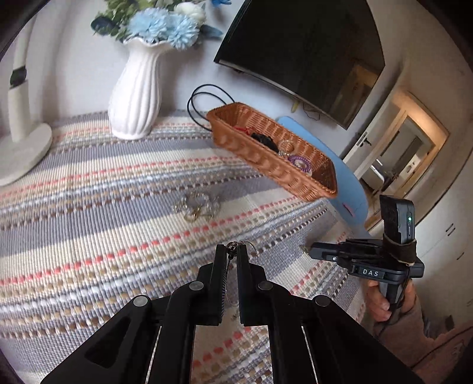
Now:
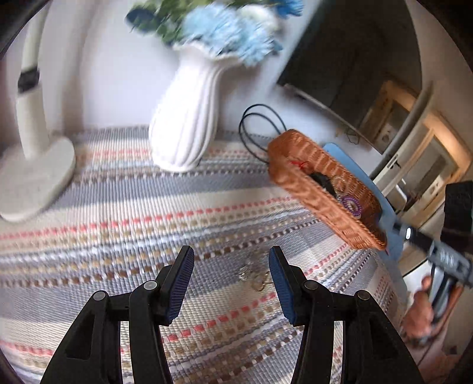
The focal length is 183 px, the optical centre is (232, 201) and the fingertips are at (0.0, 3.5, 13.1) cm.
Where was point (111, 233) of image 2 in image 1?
[75, 182]
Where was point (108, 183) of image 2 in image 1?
[76, 151]
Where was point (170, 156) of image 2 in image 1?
[123, 127]
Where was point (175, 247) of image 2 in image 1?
[122, 189]
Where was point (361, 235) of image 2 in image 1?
[307, 185]
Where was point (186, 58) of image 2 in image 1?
[132, 50]
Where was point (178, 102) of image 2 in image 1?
[127, 84]
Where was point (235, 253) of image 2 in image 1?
[171, 193]
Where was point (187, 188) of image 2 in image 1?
[137, 150]
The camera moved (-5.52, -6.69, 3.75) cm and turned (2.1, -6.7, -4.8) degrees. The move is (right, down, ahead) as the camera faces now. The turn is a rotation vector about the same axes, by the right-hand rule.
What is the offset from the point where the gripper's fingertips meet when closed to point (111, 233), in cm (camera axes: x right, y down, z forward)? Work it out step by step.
In image 1: (75, 182)
Lens distortion: too large to triangulate
Depth by eye ≈ 15.7 cm
Right of the camera ≈ -12.5 cm
Down from the camera ≈ 3.3 cm
Offset = (right, down, depth) - fingertips = (-12.5, 3.3, 15.7) - (0.0, 3.5, 13.1) = (-12.5, -0.2, 2.6) cm
Between the fingers? no
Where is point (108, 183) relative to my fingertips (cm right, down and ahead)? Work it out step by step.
In image 1: (76, 151)
Lens distortion: too large to triangulate
Depth by eye ≈ 19.0 cm
Right of the camera ≈ -15.5 cm
Down from the camera ≈ -2.3 cm
Offset = (right, down, depth) - fingertips = (-15.5, -2.3, 19.0) - (0.0, 3.5, 13.1) = (-15.5, -5.8, 5.9) cm
Between the fingers? no
